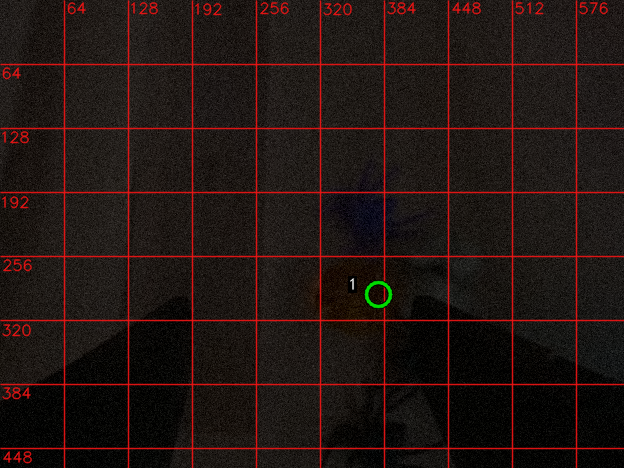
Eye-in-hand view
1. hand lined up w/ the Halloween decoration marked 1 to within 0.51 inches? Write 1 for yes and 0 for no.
0
